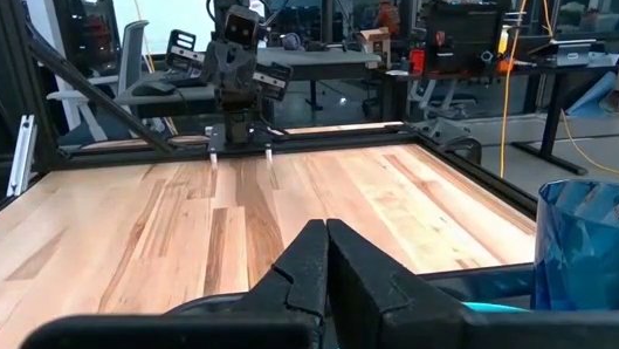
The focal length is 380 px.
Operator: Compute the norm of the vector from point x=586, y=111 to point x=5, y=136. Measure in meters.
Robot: approximately 5.884 m
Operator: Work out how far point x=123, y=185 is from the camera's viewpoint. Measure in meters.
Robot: approximately 0.627 m
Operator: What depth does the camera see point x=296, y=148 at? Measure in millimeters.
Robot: approximately 782 mm
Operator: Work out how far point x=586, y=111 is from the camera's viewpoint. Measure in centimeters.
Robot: approximately 453.6 cm
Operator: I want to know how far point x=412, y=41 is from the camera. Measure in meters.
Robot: approximately 2.922 m
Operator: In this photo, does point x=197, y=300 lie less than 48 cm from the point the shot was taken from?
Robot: yes
